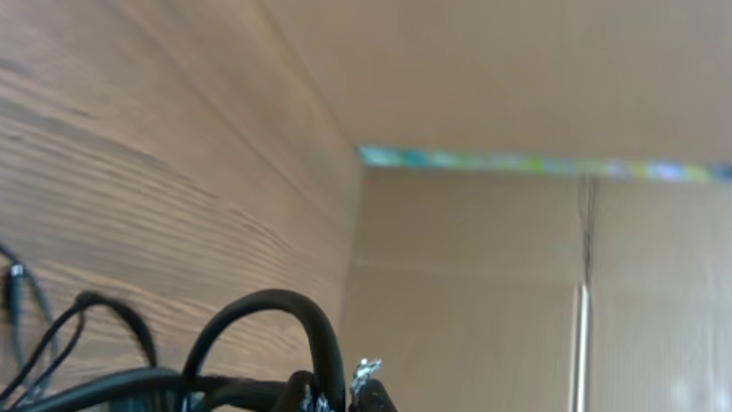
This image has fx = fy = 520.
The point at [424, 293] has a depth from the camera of 1001 millimetres.
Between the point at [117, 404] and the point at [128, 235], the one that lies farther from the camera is the point at [128, 235].
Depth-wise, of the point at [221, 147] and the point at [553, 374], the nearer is the point at [221, 147].
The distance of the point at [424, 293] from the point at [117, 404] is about 802 millimetres.
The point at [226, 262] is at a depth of 609 millimetres.
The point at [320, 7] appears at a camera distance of 651 millimetres.
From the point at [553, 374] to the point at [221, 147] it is 680 millimetres.
